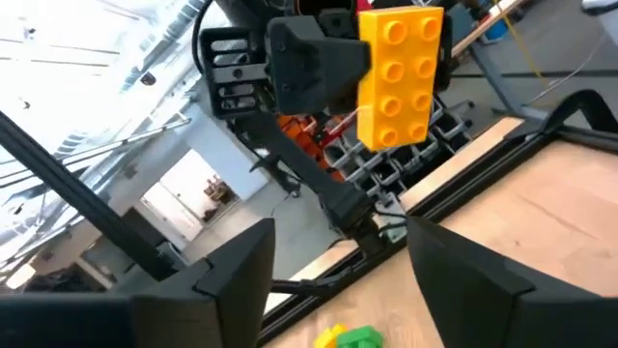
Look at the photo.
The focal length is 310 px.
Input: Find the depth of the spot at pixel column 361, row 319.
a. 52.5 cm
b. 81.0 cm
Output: a.
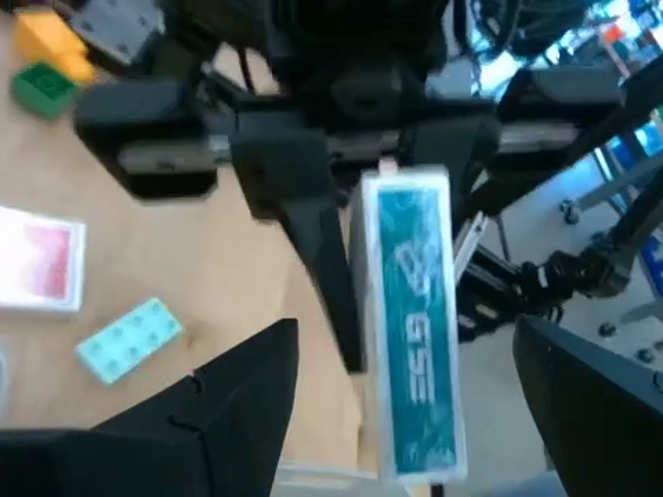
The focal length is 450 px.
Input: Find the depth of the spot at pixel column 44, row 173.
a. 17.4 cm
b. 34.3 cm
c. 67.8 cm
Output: b.
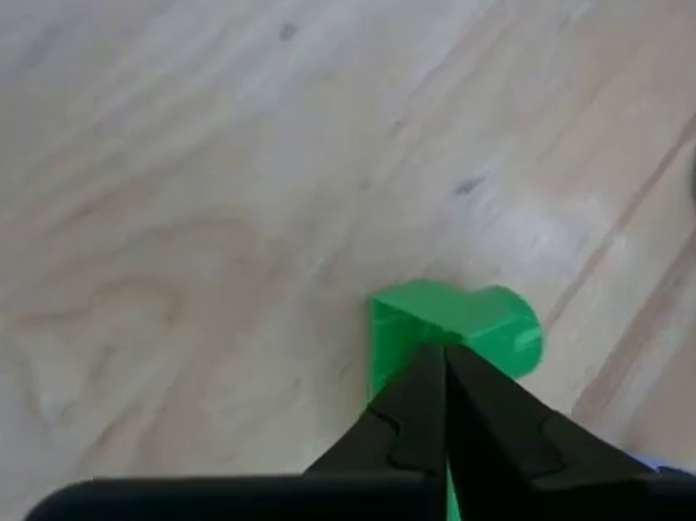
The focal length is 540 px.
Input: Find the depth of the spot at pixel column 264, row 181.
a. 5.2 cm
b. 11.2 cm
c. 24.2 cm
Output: b.
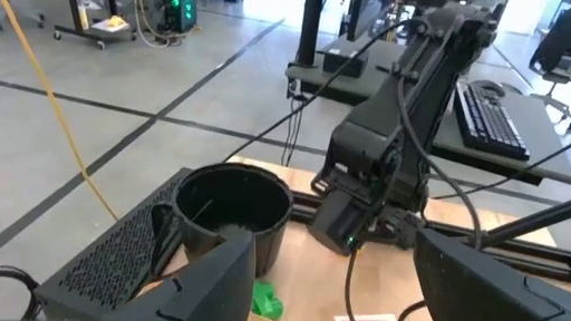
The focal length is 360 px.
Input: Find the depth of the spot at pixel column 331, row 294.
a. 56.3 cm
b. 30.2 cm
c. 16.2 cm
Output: a.
